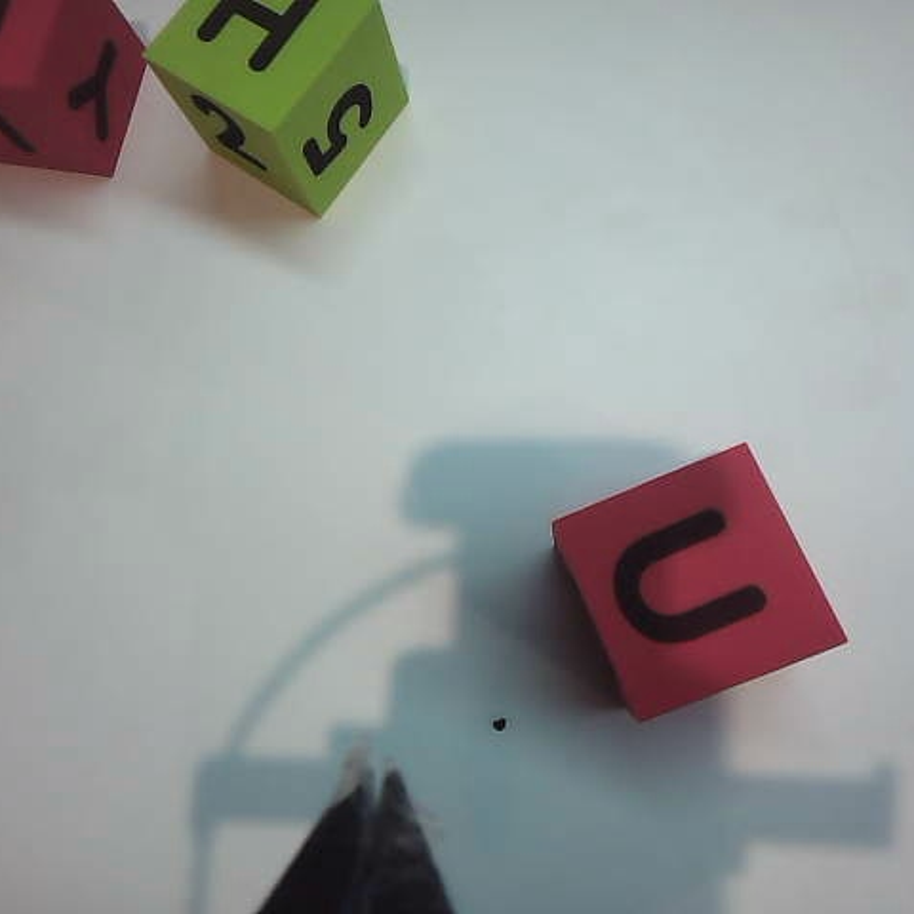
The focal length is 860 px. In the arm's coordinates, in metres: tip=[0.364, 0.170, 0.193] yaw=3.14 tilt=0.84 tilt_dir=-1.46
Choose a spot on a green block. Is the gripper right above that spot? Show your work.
Green block: pixel (288, 86)
Where the gripper would land: (496, 739)
Offset right in the picture ≈ -0.054 m
Offset up in the picture ≈ 0.174 m
Picture right, in the arm's axes = (cos(yaw), sin(yaw)) = (cos(3.14), sin(3.14)) = (-1.000, 0.002)
Picture up, in the arm's axes = (-sin(yaw), cos(yaw)) = (-0.002, -1.000)
Move = offset right * picture right + offset up * picture up = -0.054 * (-1.000, 0.002) + 0.174 * (-0.002, -1.000) = (0.054, -0.174) m
Target = tip + move = (0.364, 0.170) + (0.054, -0.174) = (0.418, -0.004) m
Length of the move = sqrt(0.054^2 + (-0.174)^2) = 0.182 m
Lined up (within 0.02 m)? 0.182 >= 0.02, so no
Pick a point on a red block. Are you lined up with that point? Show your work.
Red block: pixel (699, 589)
Where the gripper would land: (496, 739)
Offset right in the picture ≈ 0.050 m
Offset up in the picture ≈ 0.035 m
Picture right, in the arm's axes = (cos(yaw), sin(yaw)) = (cos(3.14), sin(3.14)) = (-1.000, 0.002)
Picture up, in the arm's axes = (-sin(yaw), cos(yaw)) = (-0.002, -1.000)
Move = offset right * picture right + offset up * picture up = 0.050 * (-1.000, 0.002) + 0.035 * (-0.002, -1.000) = (-0.050, -0.035) m
Target = tip + move = (0.364, 0.170) + (-0.050, -0.035) = (0.314, 0.135) m
Length of the move = sqrt((-0.050)^2 + (-0.035)^2) = 0.061 m
Lined up (within 0.02 m)? 0.061 >= 0.02, so no
